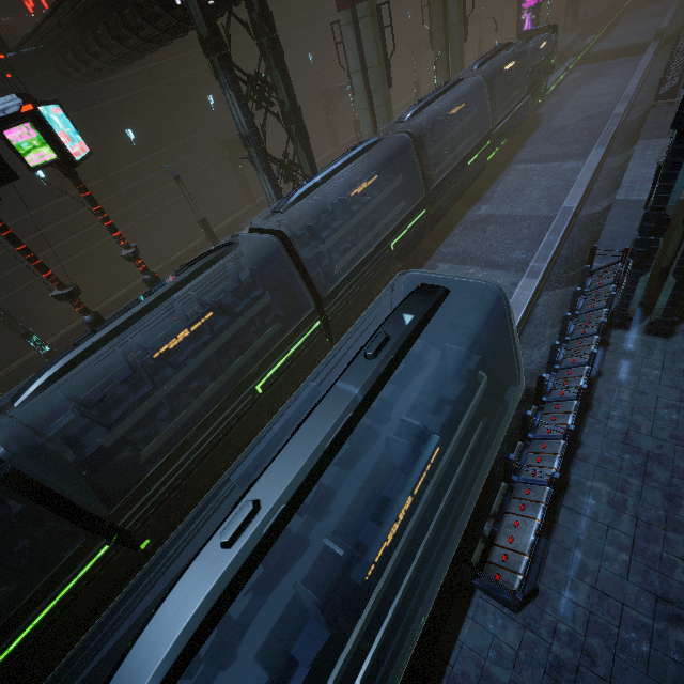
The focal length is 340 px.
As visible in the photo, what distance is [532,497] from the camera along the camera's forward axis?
23.5ft

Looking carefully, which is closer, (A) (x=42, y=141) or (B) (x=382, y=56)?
(A) (x=42, y=141)

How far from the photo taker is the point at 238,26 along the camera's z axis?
2455cm

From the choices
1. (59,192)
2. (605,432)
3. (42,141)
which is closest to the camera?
(605,432)

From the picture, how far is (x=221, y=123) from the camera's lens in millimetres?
25297

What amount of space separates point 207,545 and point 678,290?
11.7 metres

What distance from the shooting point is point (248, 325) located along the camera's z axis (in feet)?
42.4

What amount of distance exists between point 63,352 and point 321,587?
735 cm

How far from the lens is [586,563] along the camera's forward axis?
665 cm

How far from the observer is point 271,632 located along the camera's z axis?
15.0 ft

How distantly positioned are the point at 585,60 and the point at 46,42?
47857 millimetres

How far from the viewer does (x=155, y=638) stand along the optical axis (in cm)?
311

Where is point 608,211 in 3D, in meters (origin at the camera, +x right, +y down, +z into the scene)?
(11.65, -5.72, 14.95)

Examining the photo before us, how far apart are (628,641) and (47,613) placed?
1137cm

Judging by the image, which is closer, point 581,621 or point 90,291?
point 581,621

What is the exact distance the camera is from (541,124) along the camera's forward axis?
88.1ft

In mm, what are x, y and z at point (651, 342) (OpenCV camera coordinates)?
(8729, 15, 9648)

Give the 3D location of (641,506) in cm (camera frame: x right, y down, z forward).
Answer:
(619, 339, 706)

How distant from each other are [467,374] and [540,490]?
11.4ft

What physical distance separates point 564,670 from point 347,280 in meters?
11.1

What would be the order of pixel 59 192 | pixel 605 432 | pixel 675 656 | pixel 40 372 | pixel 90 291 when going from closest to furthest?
1. pixel 675 656
2. pixel 40 372
3. pixel 605 432
4. pixel 59 192
5. pixel 90 291

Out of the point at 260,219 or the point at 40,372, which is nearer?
the point at 40,372

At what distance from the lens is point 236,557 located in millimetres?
3387
